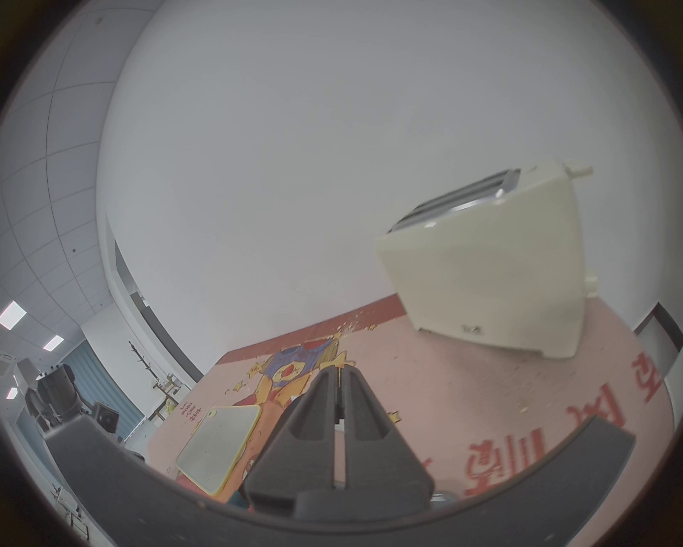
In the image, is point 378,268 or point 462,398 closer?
point 462,398

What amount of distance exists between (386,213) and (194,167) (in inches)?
23.33

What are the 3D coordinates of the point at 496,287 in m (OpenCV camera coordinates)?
(0.134, 0.012, 0.129)

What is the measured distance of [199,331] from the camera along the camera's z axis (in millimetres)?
856

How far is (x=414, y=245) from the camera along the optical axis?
180 mm

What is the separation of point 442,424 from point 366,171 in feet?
1.286

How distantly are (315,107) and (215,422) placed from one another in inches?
28.85

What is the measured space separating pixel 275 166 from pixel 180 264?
66.5cm

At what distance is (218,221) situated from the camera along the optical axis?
486 mm

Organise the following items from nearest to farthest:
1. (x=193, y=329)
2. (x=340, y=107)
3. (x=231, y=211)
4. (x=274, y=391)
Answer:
(x=340, y=107) → (x=274, y=391) → (x=231, y=211) → (x=193, y=329)

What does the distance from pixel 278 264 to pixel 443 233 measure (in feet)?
1.372

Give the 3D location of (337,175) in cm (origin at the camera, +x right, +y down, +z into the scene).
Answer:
(-0.6, -19.8, 34.2)

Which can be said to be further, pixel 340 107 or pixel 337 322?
pixel 337 322

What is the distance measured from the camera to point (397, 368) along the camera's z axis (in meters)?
0.229

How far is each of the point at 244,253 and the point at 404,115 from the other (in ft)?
1.697

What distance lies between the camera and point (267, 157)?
0.364 metres

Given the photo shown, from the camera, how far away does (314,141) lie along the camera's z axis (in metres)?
0.324

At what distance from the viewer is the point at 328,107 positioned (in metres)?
0.286

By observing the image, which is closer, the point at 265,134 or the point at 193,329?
the point at 265,134

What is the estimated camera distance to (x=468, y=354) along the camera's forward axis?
7.07 inches

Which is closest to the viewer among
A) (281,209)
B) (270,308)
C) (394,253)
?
(394,253)

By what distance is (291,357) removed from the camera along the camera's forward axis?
1.411 ft

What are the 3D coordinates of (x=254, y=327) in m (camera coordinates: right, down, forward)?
(-0.324, 0.202, 0.641)
